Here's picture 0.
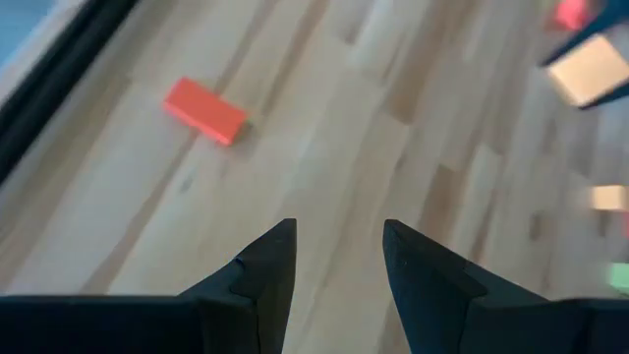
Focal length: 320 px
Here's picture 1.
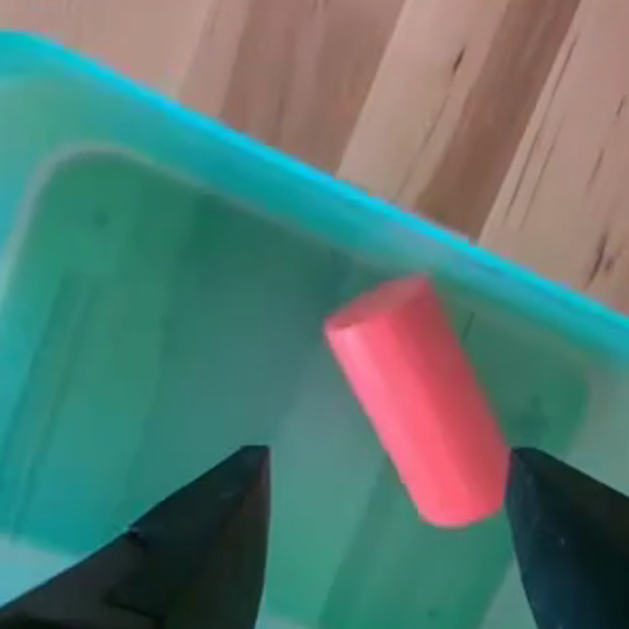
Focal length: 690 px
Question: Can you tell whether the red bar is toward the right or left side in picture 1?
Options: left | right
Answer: right

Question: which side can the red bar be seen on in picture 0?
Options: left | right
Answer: left

